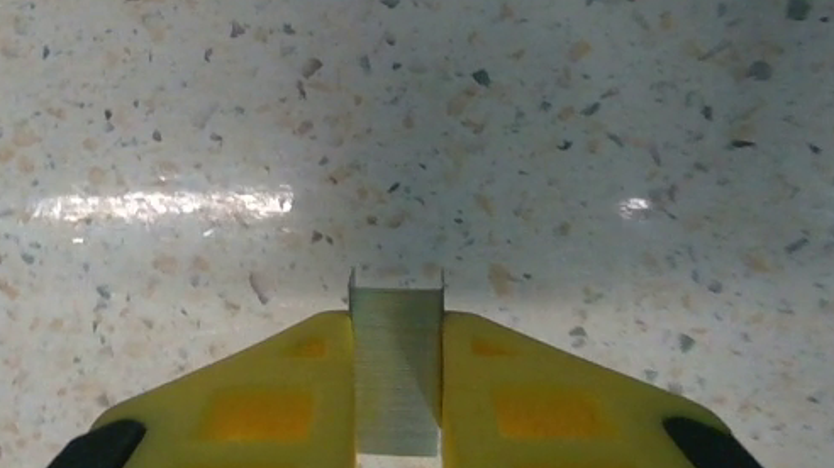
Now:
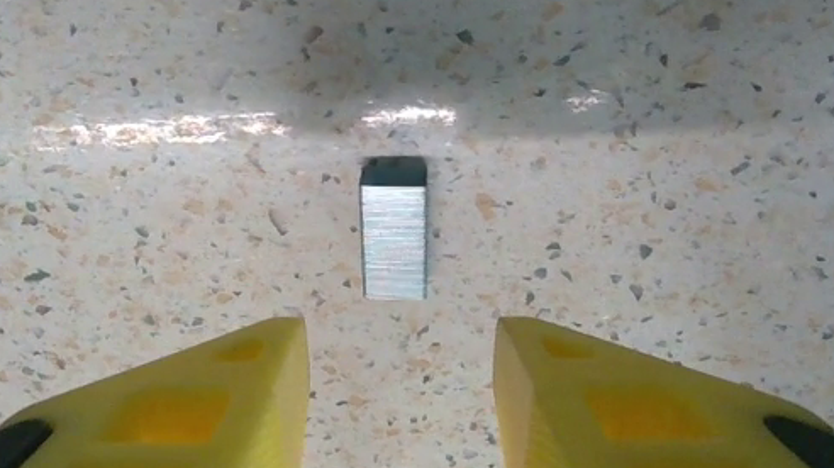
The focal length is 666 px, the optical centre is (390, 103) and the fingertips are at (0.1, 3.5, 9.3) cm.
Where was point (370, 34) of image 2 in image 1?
[374, 70]
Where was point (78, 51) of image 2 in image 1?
[50, 77]
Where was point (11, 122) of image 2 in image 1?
out of view
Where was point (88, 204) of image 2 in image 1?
[46, 255]
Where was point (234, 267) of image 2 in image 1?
[206, 339]
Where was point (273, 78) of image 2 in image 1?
[263, 117]
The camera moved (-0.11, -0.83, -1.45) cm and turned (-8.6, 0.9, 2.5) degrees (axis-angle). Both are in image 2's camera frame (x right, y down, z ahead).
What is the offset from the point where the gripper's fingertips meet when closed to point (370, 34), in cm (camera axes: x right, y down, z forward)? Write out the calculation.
Match in image 1: (374, 70)
Lens distortion: small
Corrected for the turn = (374, 70) rotated by (8.6, -0.9, -2.5) degrees = (359, -31)
Parallax in y = -31 - 34 = -65 px
Pixels from centre = -31 - 103 = -134 px
Depth = (focal length × move down - pixels from centre × move ahead) / parallax = (666 × (-0.83) - (-134) × (-1.45)) / (-65) = (-552.78 - 194.3) / (-65) = -747.08 / (-65) = 11.5 cm
Right of the camera = (x - centre x) × depth / focal length = (370 - 390) × 11.5 / 666 = -0.3 cm
Down from the camera = (y - centre y) × depth / focal length = (34 - 103) × 11.5 / 666 = -1.2 cm
From the fingertips = (right, down, depth) - fingertips = (-0.3, -1.2, 11.5) - (0.1, 3.5, 9.3) = (-0.4, -4.7, 2.2) cm
Between the fingers? no
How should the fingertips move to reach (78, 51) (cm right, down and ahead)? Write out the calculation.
Match in image 1: (50, 77)
Lens distortion: small
Corrected for the turn = (50, 77) rotated by (8.6, -0.9, -2.5) degrees = (28, -9)
Parallax in y = -9 - 51 = -60 px
Pixels from centre = -9 - 103 = -112 px
Depth = (focal length × move down - pixels from centre × move ahead) / parallax = (666 × (-0.83) - (-112) × (-1.45)) / (-60) = (-552.78 - 162.4) / (-60) = -715.18 / (-60) = 11.9 cm
Right of the camera = (x - centre x) × depth / focal length = (78 - 390) × 11.9 / 666 = -5.6 cm
Down from the camera = (y - centre y) × depth / focal length = (51 - 103) × 11.9 / 666 = -0.9 cm
From the fingertips = (right, down, depth) - fingertips = (-5.6, -0.9, 11.9) - (0.1, 3.5, 9.3) = (-5.7, -4.4, 2.6) cm
Between the fingers? no
